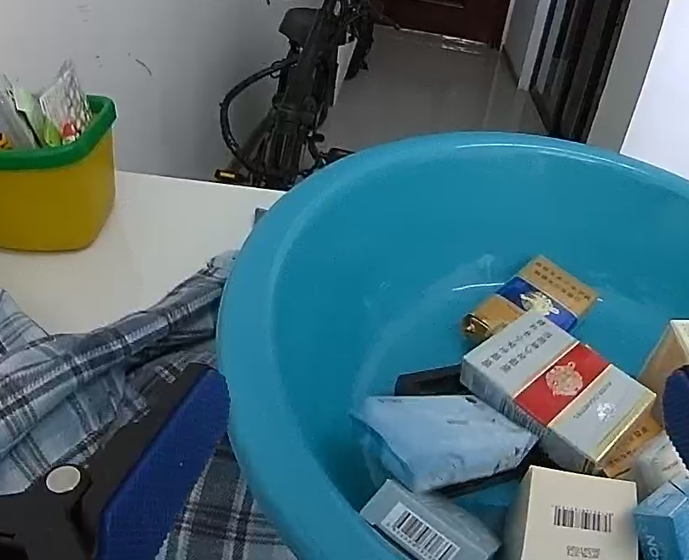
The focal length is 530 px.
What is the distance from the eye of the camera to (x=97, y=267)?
0.358m

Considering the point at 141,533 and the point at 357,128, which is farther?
the point at 357,128

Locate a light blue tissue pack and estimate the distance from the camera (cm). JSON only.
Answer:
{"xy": [447, 440], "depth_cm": 21.8}

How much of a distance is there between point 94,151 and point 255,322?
0.226 metres

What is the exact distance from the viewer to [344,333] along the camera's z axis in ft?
0.913

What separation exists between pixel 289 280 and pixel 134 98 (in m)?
1.032

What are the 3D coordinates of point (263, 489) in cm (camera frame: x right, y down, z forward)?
(-2.6, 6.2, 14.7)

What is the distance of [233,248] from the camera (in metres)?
0.389

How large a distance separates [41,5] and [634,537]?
95.0 cm

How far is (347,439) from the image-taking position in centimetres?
24.3

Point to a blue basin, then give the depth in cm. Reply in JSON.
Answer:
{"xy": [362, 237], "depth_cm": 29.5}

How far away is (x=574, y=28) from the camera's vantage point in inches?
88.91

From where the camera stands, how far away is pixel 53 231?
34.5 cm

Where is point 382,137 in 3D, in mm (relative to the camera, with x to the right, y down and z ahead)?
(166, -648, 2323)

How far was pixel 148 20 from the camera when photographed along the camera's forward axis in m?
1.019

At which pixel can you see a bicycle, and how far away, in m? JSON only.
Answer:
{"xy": [301, 83], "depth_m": 0.997}

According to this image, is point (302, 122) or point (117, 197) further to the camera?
point (302, 122)

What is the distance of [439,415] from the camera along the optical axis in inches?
8.96

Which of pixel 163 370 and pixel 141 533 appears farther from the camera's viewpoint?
pixel 163 370

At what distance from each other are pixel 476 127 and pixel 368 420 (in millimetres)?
2543
